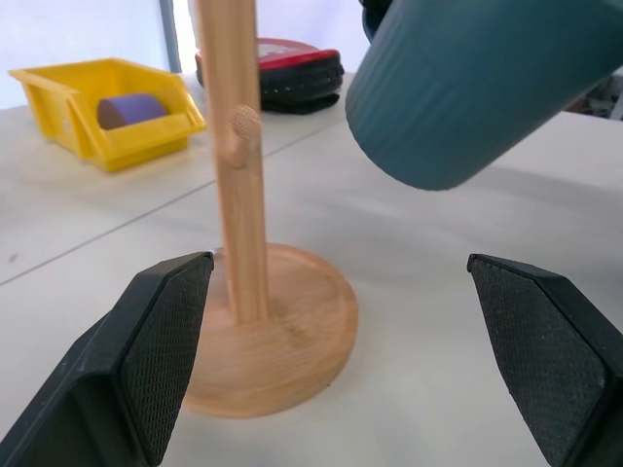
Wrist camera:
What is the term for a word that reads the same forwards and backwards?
Such a word is called a palindrome.

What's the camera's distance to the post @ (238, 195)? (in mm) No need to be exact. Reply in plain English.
Roughly 174mm from the viewpoint.

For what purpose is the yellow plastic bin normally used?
It is normally used for storing and organizing small items.

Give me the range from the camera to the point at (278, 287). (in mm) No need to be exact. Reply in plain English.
Roughly 249mm.

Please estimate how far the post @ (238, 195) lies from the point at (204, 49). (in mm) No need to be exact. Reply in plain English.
Straight line: 61mm.

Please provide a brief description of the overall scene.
A wooden stand with a round base and an upright post is on a white surface, with a teal cup-like object at the upper right. Behind it are a yellow plastic container with a purple cylindrical item inside and a red and black object. Two dark gripper fingers extend into view from the lower corners.

